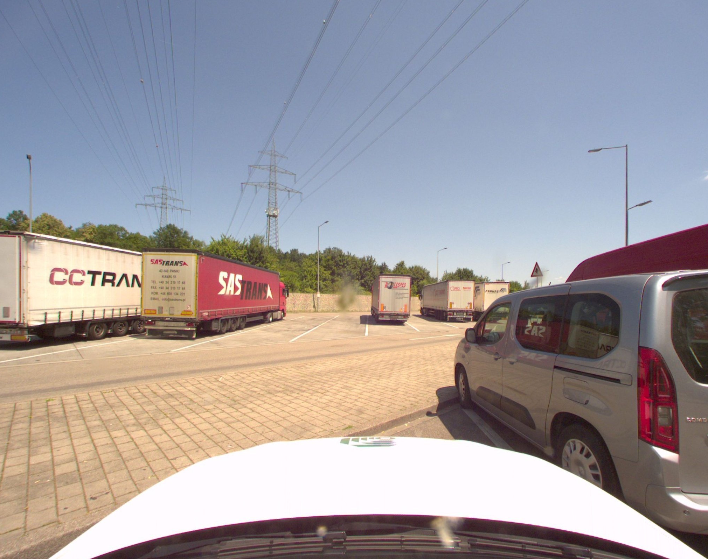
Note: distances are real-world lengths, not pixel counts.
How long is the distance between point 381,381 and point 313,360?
2.75 m

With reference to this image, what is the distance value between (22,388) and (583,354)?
9067 mm

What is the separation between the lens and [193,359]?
10.3m

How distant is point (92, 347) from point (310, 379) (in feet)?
35.9

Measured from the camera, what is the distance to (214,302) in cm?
1694

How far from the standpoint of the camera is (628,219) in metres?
22.6

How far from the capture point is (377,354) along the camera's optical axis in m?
9.78

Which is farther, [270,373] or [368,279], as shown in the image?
[368,279]

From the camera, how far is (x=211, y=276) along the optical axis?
654 inches

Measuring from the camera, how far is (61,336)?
43.1 ft

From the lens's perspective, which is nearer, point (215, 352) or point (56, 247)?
point (215, 352)

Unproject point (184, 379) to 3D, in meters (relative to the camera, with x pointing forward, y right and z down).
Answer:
(6.44, -3.23, 1.89)

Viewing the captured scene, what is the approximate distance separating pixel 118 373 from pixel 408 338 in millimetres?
11840

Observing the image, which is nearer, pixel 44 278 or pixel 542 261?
pixel 44 278

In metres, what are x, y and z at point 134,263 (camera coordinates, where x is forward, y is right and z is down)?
(17.11, -10.75, -0.73)

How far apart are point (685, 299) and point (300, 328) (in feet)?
69.3

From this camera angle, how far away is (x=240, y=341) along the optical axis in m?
15.2

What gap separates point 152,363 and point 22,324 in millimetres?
6275

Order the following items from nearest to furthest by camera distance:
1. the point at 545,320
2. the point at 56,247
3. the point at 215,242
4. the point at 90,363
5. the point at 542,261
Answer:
the point at 545,320
the point at 90,363
the point at 56,247
the point at 542,261
the point at 215,242

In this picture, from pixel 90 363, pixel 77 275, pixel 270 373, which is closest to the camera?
pixel 270 373

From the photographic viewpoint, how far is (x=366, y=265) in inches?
2392

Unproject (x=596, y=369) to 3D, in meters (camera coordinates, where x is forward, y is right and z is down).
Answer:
(2.26, 1.68, 0.62)

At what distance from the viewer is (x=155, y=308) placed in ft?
50.3
